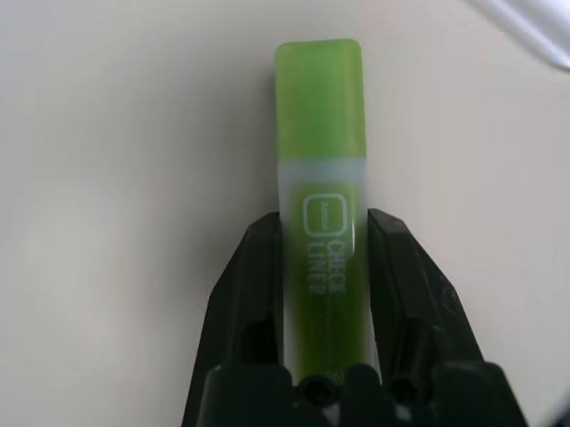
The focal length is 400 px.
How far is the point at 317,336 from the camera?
4.11 inches

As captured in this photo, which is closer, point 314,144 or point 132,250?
point 314,144

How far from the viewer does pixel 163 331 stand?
138 millimetres

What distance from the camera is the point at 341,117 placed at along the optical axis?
0.106 meters

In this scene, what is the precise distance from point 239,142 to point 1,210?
0.285ft

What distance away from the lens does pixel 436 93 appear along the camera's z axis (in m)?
0.134

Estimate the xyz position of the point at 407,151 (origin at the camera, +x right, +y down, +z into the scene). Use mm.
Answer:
(42, -21, 134)

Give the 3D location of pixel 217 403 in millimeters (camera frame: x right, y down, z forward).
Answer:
(-10, 28, 60)

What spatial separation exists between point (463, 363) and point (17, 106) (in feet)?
0.515

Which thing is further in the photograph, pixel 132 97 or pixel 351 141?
pixel 132 97

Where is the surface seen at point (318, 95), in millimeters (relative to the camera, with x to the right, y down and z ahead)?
(9, -32, 106)

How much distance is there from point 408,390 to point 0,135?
0.153m

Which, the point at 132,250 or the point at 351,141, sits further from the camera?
the point at 132,250

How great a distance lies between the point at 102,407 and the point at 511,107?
175 mm

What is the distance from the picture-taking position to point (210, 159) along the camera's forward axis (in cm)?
13.7

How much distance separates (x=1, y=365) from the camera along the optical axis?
0.140 m

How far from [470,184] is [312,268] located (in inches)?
2.66

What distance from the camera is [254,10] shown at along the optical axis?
136mm

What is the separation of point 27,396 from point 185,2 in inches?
5.81

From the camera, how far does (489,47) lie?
0.133m

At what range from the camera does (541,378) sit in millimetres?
133
